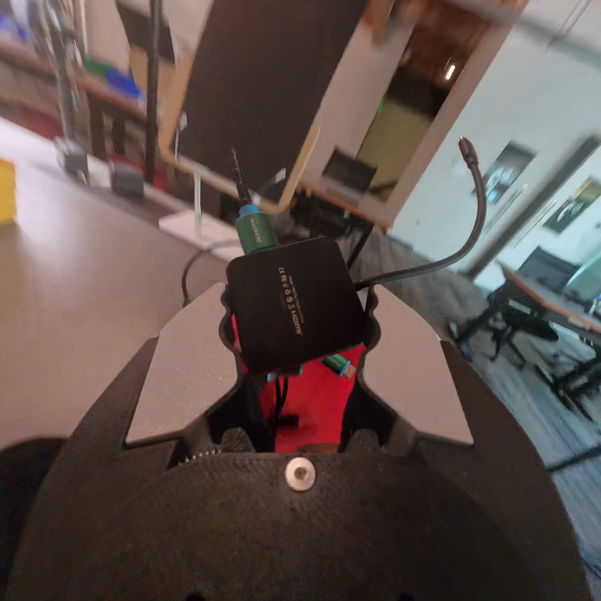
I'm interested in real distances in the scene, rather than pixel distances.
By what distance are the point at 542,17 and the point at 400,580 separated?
535.4 cm

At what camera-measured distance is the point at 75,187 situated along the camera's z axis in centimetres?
61.9

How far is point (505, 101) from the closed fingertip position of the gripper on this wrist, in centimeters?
509.2

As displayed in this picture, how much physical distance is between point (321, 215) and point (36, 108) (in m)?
2.703

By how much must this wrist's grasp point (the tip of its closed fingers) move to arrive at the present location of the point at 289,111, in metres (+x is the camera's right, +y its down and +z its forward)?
(-0.024, -0.386, 0.381)

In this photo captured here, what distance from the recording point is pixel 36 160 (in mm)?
646

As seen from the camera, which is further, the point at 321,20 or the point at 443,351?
the point at 321,20

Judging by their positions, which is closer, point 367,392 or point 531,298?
point 367,392

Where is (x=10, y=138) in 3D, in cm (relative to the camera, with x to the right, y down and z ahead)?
(-78.8, -44.0, 68.4)

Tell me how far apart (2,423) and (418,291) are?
336.2cm

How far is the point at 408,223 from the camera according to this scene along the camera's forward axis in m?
4.482

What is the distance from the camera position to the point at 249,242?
145 millimetres

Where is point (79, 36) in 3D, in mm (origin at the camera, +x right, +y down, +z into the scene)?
(-3427, -4086, 3902)

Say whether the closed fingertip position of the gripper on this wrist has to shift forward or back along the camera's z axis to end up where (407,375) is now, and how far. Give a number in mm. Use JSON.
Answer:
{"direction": "back", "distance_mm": 69}

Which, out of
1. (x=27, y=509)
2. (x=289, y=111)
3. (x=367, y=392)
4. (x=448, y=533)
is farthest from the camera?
(x=289, y=111)

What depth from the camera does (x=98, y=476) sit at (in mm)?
52

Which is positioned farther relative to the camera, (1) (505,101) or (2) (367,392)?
(1) (505,101)

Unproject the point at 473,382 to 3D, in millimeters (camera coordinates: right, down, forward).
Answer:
(51, 24, 74)

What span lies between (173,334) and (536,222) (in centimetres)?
538.0

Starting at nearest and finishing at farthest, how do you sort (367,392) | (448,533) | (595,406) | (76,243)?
(448,533) → (367,392) → (76,243) → (595,406)

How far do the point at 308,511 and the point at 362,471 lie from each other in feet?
0.042

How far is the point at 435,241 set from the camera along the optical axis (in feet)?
14.839

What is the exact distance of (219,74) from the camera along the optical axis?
1.738 ft

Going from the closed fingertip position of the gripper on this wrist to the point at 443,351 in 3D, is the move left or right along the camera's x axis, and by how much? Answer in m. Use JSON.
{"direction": "right", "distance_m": 0.048}

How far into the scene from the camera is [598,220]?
384.1cm

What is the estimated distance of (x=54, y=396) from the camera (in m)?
0.277
